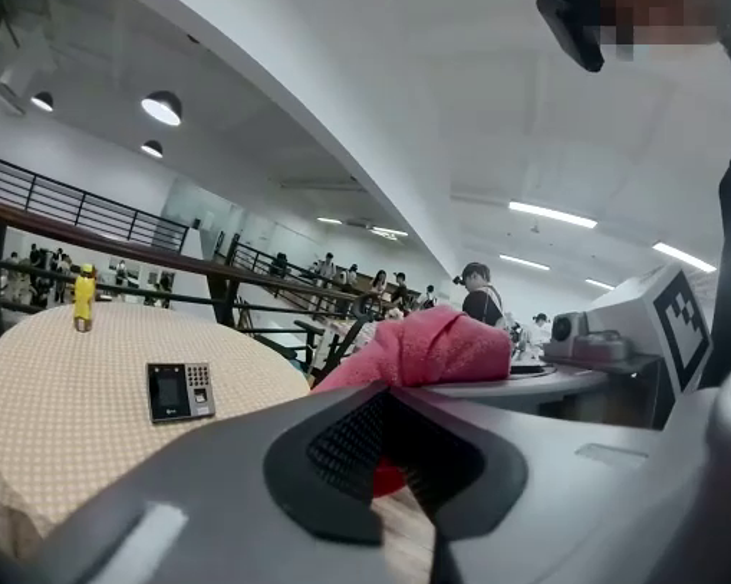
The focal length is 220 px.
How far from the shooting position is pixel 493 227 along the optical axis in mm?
4926

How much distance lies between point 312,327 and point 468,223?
528.7 centimetres

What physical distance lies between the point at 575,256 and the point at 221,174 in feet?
33.000

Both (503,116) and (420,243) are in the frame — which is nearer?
(503,116)

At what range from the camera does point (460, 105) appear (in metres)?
2.084

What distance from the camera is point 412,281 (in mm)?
6024

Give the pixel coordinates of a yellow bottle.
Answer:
[85, 299]

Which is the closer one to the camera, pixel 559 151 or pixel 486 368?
pixel 486 368

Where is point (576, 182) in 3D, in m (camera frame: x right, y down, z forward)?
(3.350, -1.713, 2.272)

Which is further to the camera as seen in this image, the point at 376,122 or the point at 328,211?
the point at 328,211

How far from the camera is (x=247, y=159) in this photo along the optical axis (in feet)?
17.618

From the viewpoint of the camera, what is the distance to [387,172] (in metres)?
2.210

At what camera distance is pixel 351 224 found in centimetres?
640.0

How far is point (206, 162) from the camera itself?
14.852 feet

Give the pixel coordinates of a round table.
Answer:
(56, 419)

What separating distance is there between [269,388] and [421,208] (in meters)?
3.245

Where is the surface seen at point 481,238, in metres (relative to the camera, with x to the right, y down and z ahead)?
(3.462, -1.571, 5.781)

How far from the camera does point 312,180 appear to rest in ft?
19.730

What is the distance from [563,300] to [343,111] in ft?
23.065
